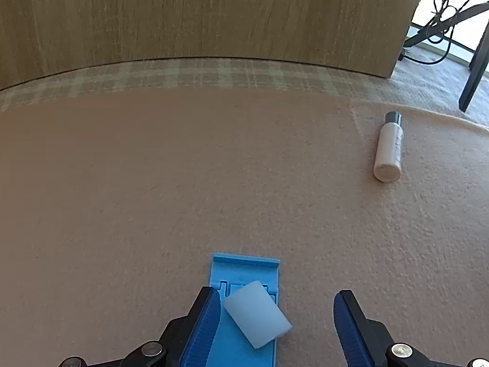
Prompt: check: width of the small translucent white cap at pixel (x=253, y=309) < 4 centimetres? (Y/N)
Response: Y.

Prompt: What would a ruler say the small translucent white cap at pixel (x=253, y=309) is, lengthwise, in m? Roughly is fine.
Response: 0.03 metres.

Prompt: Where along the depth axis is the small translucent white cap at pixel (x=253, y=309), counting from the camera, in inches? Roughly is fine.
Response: 6 inches.

